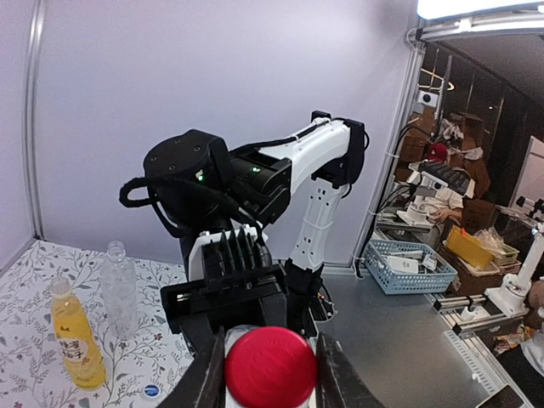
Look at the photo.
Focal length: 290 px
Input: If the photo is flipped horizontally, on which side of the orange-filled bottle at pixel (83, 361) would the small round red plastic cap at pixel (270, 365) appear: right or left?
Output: left
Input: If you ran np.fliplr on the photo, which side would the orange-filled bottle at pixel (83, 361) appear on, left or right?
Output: right
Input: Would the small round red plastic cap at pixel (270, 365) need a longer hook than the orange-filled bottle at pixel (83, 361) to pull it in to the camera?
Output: no
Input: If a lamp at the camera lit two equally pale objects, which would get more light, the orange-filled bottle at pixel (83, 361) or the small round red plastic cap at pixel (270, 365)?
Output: the small round red plastic cap
